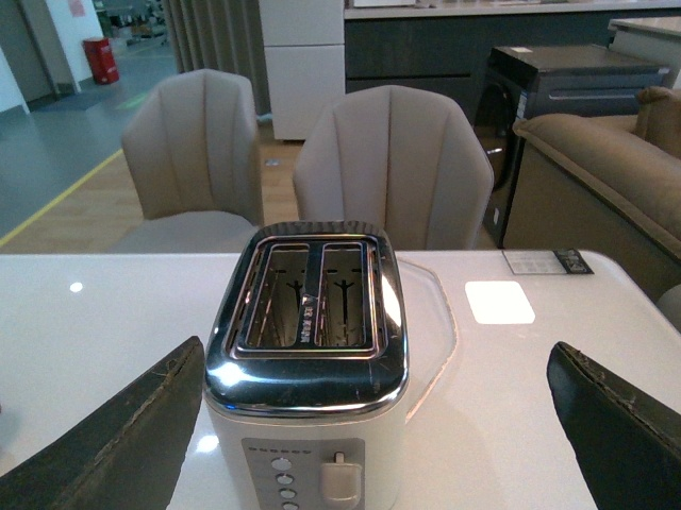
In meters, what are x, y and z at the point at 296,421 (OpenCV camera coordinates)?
(-0.028, 0.103, 0.270)

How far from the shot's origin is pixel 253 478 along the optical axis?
0.308 meters

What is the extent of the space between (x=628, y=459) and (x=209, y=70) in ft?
5.007

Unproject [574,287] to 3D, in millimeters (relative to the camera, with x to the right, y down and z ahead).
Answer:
(372, 44, 671)

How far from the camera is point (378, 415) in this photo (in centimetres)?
27.7

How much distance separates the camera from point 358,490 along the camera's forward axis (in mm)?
284

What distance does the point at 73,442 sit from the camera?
0.066 meters

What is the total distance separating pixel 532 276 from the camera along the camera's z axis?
0.694 meters

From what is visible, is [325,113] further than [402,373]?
Yes

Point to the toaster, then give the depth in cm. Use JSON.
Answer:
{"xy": [310, 352], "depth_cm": 30.3}

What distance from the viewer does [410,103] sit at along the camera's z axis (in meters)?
1.073

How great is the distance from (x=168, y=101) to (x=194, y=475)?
1.266 meters

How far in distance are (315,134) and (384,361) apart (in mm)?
860

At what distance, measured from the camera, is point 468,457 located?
17.24 inches

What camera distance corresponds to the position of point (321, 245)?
0.426 m

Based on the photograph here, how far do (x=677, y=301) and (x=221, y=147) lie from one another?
1251 millimetres

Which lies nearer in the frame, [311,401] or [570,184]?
[311,401]
